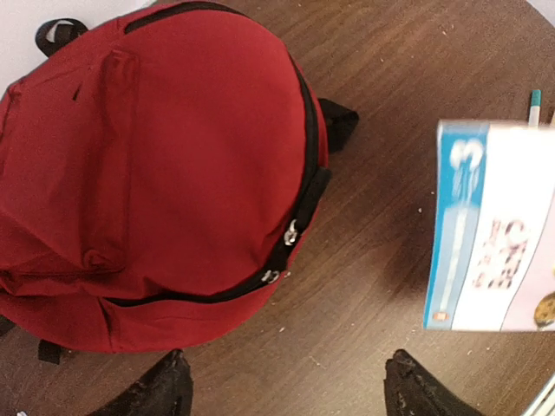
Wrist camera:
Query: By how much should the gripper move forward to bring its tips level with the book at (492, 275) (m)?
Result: ~0.056 metres.
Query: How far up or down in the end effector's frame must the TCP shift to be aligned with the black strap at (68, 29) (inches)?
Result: 8.0 inches up.
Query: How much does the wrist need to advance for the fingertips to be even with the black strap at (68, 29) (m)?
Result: ~0.265 metres.
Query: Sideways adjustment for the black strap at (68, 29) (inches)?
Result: 11.3 inches left.
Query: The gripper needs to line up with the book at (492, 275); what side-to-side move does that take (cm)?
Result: 12.5 centimetres right.
